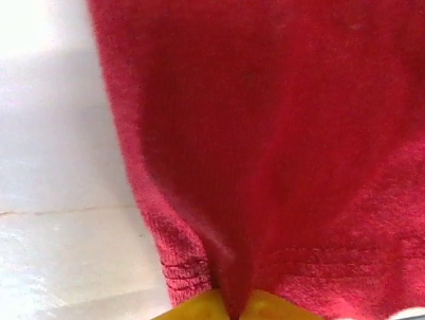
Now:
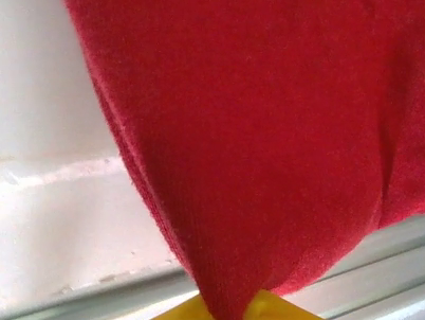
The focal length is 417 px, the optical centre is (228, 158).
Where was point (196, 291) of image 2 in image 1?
out of view
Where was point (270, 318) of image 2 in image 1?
on the gripper
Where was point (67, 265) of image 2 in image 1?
out of view
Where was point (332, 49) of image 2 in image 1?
out of view
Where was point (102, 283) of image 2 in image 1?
out of view
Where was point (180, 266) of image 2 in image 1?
out of view
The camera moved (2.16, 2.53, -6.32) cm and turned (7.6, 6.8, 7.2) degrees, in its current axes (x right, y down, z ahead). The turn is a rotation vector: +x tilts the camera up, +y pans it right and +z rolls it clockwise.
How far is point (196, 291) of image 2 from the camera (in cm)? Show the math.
Match in image 1: out of view, so can't triangulate
Depth ≈ 18.2 cm
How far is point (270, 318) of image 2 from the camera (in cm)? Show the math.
Match in image 1: it moves with the camera, so can't triangulate
Depth ≈ 7.7 cm
